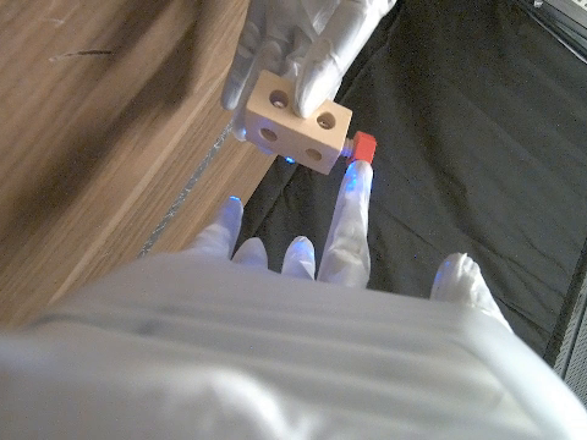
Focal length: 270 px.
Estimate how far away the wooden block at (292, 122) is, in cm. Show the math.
Real span ≈ 6.1 cm
Opposite edges: (247, 101), (343, 146)
Apparent span = √((343 - 247)² + (146 - 101)²) = 106 px
Distance from the camera = focal length × real span / apparent span = 270 × 6.1 / 106 = 15.5 cm
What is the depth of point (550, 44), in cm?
81.8
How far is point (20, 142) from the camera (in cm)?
16.2
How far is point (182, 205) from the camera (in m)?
0.370
